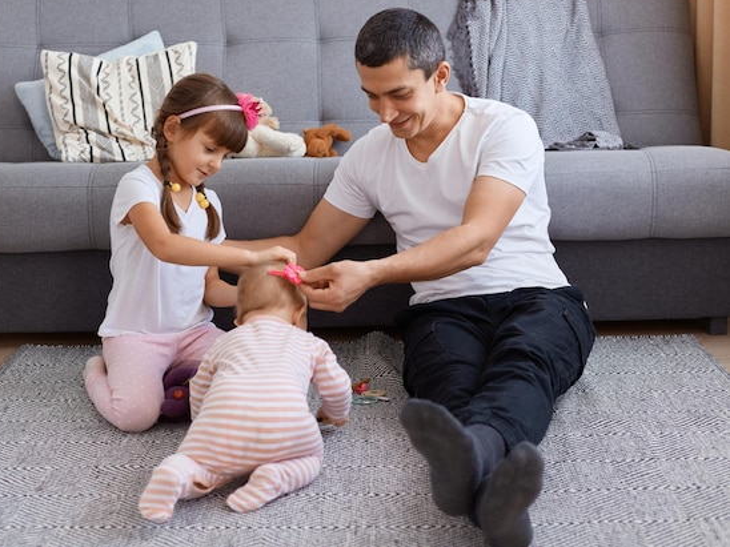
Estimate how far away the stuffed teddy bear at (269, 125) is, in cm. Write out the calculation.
Edges: (234, 155), (304, 155)
True size ≈ 19.7 cm
Size in the image = 304 - 234 = 70 px
Focal length ≈ 950 px
Depth = focal length * true size / size in the image = 950 * 19.7 / 70 = 267.4 cm
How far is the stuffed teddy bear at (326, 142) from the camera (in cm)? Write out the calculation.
Edges: (303, 138), (352, 138)
True size ≈ 14.2 cm
Size in the image = 352 - 303 = 49 px
Depth = focal length * true size / size in the image = 950 * 14.2 / 49 = 275.3 cm
